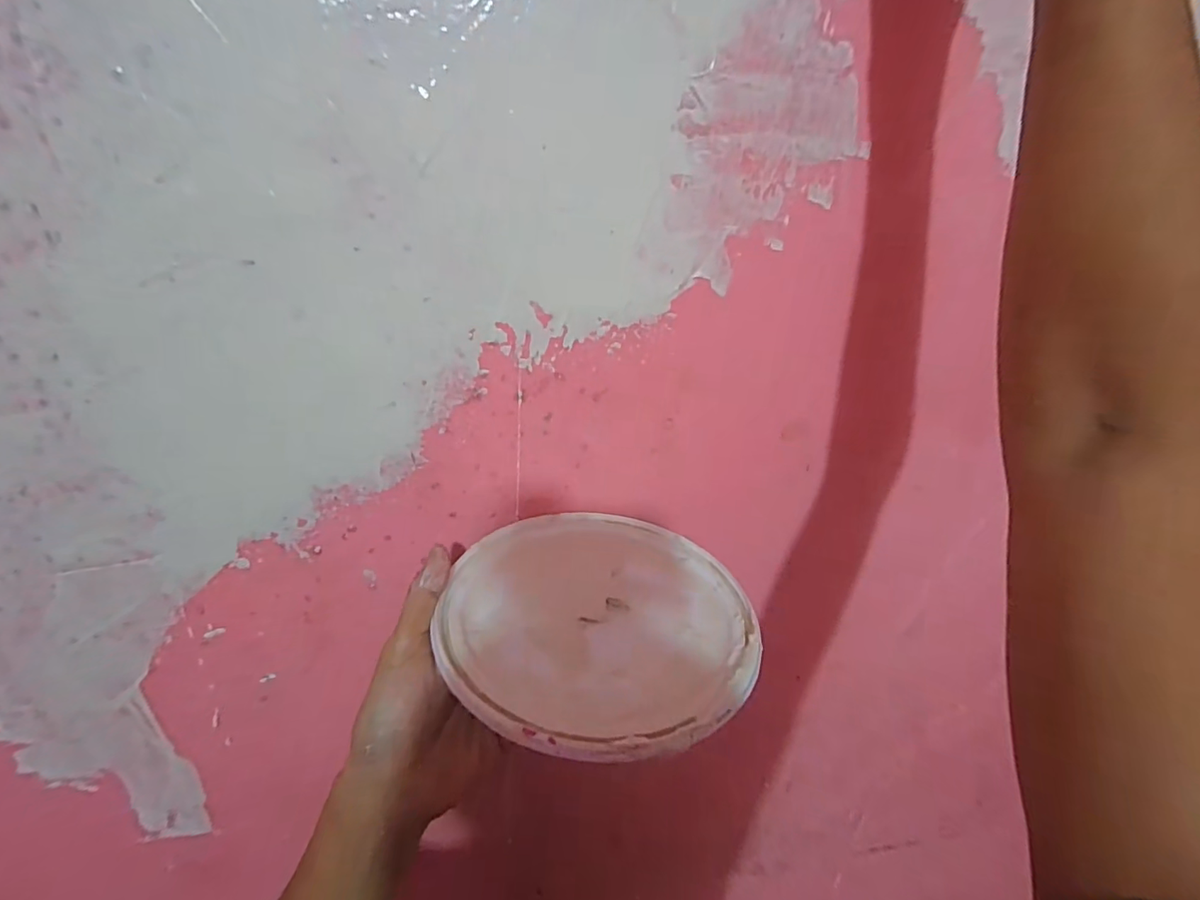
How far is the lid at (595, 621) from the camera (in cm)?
29.4
